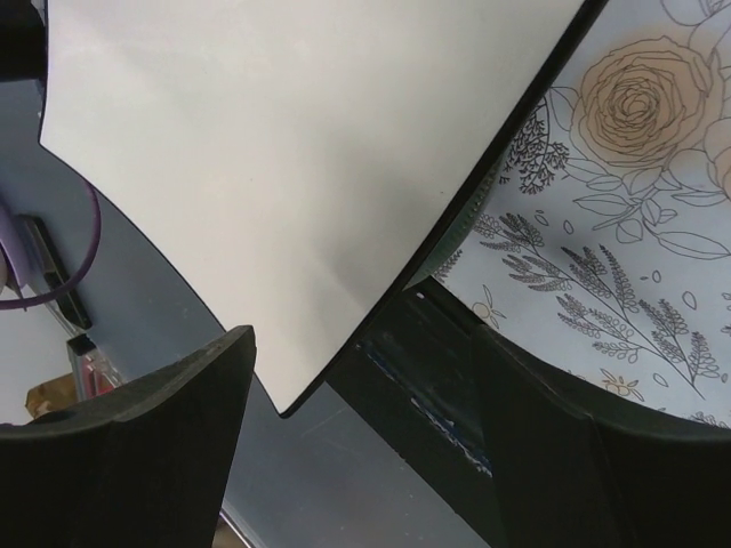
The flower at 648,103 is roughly 39 millimeters across.
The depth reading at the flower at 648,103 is 139 millimeters.
